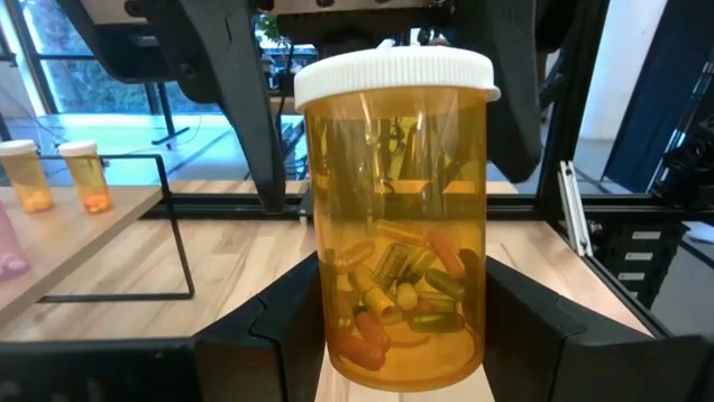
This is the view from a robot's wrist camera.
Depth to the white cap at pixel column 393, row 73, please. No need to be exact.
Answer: 7 cm
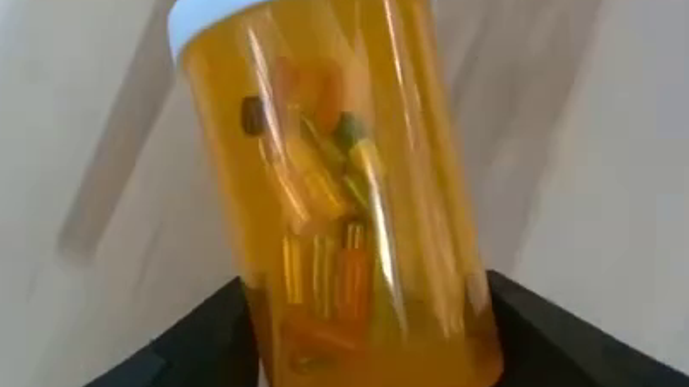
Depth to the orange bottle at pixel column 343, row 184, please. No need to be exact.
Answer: 8 cm
